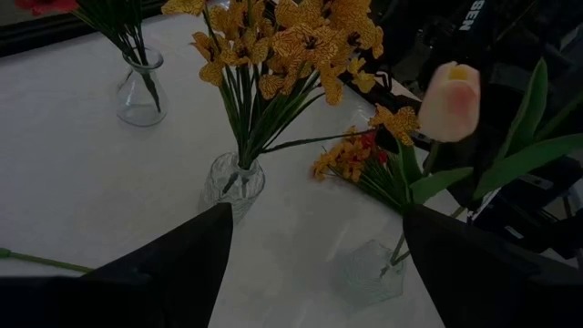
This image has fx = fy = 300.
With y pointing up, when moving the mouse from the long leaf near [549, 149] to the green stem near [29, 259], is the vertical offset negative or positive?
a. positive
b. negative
b. negative
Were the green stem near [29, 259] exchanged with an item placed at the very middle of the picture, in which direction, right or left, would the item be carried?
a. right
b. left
b. left
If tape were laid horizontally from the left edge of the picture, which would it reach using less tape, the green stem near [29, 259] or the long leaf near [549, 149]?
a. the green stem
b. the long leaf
a. the green stem
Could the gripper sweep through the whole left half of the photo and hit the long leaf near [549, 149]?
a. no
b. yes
a. no
